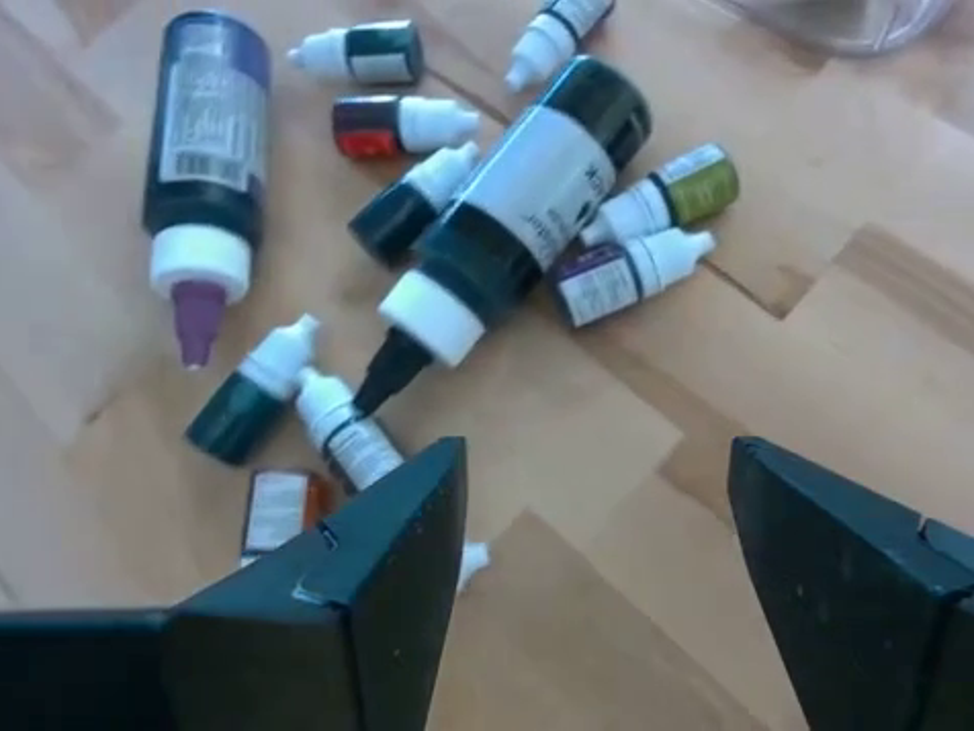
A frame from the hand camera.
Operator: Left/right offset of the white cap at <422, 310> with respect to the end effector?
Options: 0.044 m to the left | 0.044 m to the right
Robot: 0.044 m to the left
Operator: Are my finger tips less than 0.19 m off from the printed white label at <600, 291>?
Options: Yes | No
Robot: Yes
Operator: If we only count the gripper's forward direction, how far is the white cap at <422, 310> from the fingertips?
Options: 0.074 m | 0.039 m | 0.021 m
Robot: 0.074 m
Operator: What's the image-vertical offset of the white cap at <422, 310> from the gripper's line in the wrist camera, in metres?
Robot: 0.007 m up
